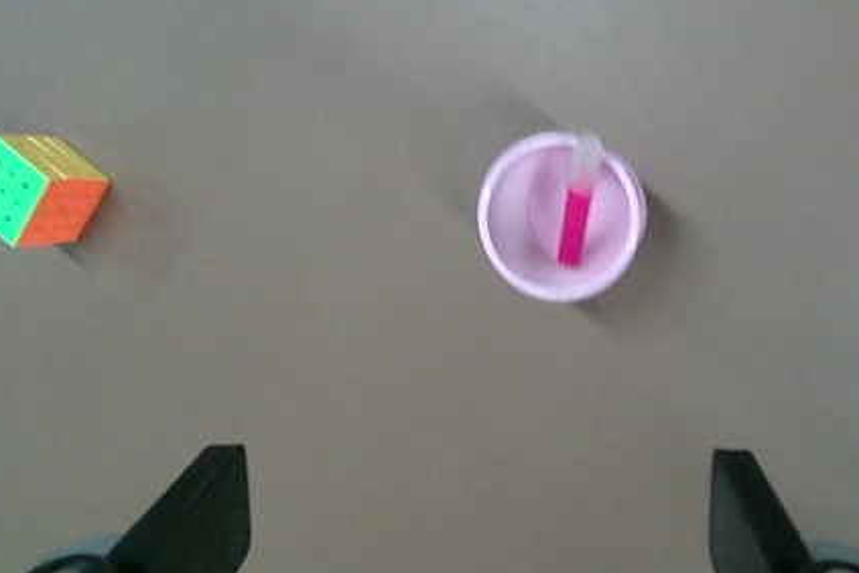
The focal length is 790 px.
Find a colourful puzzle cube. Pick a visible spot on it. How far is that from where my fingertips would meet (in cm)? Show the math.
Where the fingertips would meet: pixel (480, 495), depth: about 16.4 cm
Colourful puzzle cube: pixel (33, 189), depth: about 55.5 cm
Ahead = object depth - fingertip depth = 55.5 - 16.4 = 39.1 cm
Right of the fingertips: about -34.2 cm
Down from the fingertips: about -6.8 cm
Distance = sqrt(ahead^2 + right^2 + down^2) = sqrt(39.1^2 + (-34.2)^2 + (-6.8)^2) = 52.4 cm
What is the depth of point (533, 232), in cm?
52.9
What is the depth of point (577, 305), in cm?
53.0
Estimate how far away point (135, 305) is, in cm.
60.8
